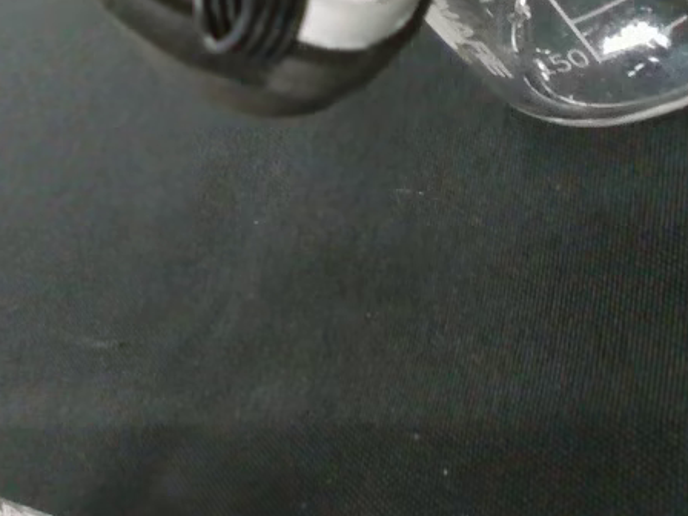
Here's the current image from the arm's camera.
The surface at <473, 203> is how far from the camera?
That's 16.6 cm.
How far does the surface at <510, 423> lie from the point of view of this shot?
Estimated at 14.1 cm.
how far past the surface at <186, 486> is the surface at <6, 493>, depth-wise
Around 2.8 cm deeper.
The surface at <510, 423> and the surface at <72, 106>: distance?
Somewhere around 17.7 cm.
